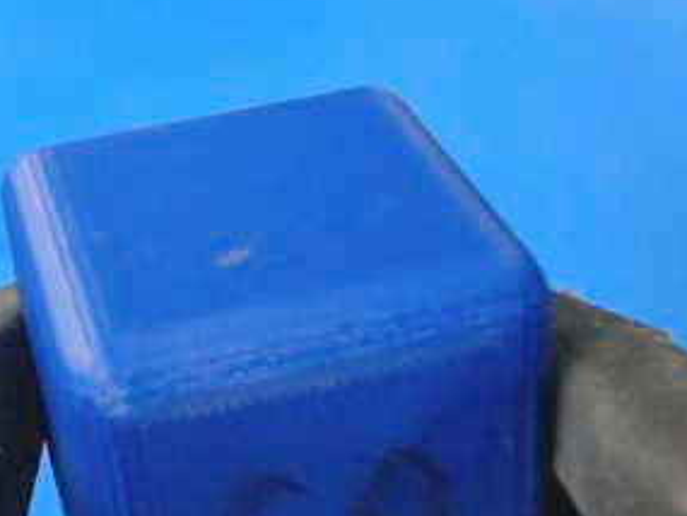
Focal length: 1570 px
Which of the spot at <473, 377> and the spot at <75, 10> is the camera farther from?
spot at <75, 10>
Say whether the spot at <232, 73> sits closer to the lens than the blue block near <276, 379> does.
no
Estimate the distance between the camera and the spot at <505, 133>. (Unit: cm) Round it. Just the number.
60
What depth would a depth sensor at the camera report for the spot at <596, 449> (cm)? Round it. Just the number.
12
